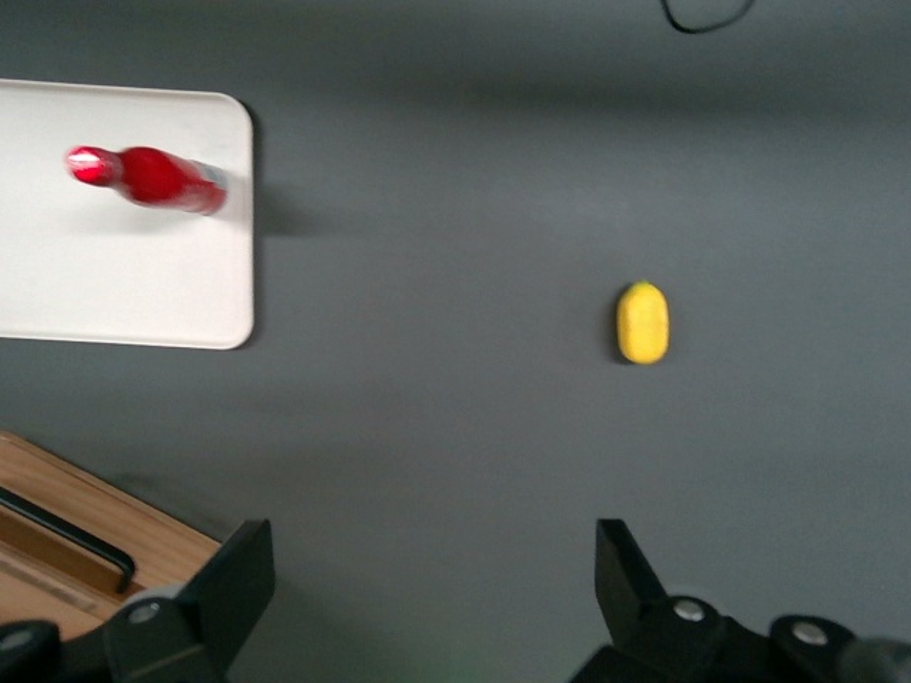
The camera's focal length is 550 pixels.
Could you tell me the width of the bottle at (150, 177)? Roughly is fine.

About 5 centimeters.

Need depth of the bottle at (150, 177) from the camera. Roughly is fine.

The depth is 45 centimeters.

